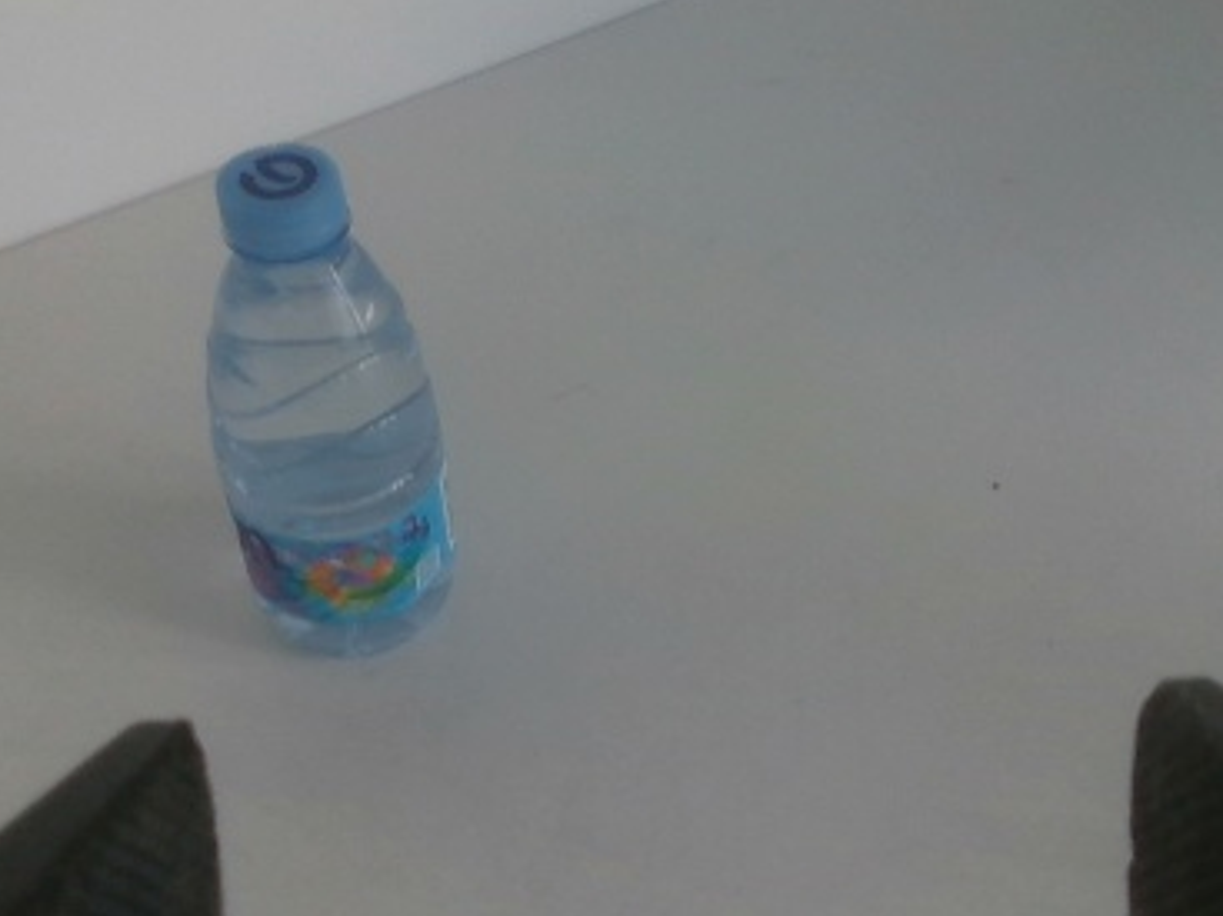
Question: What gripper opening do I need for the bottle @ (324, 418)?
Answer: 6.0 centimeters

